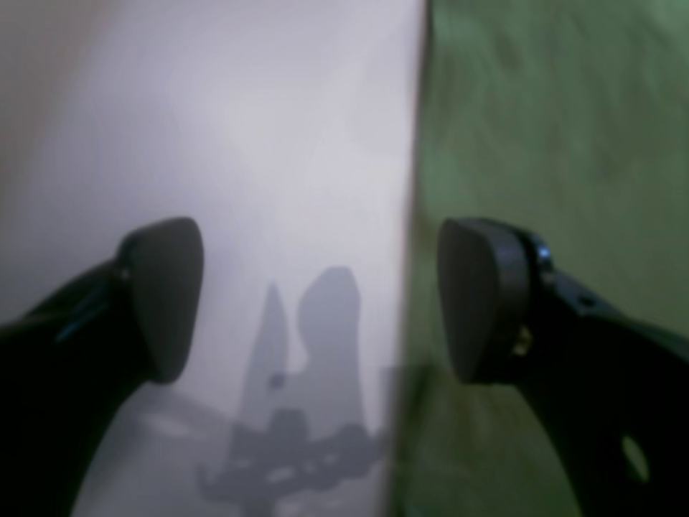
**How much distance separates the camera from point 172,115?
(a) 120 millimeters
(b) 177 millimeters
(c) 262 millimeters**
(b) 177 millimeters

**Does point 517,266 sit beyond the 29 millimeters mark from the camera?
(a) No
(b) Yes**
(b) Yes

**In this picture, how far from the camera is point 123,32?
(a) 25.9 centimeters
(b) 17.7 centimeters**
(b) 17.7 centimeters

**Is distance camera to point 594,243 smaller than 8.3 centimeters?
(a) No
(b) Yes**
(a) No

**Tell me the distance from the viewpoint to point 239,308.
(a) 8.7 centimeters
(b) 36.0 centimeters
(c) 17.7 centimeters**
(c) 17.7 centimeters

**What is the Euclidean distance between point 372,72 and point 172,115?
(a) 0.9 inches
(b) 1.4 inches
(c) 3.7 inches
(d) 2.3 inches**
(c) 3.7 inches

